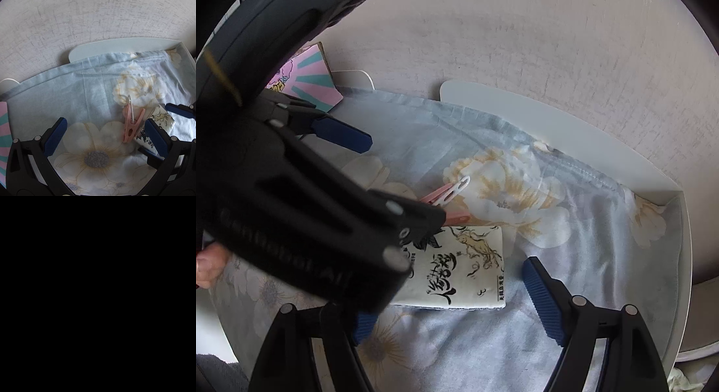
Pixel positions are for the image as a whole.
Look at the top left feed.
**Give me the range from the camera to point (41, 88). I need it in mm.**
roughly 133 mm

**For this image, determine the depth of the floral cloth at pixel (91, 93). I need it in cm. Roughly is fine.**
roughly 13 cm

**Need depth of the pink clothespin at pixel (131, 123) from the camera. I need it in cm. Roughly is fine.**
roughly 11 cm

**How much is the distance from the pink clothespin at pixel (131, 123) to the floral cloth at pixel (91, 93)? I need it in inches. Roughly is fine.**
roughly 3 in

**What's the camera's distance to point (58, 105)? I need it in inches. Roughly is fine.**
roughly 5 in

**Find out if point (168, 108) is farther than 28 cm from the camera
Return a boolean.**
false

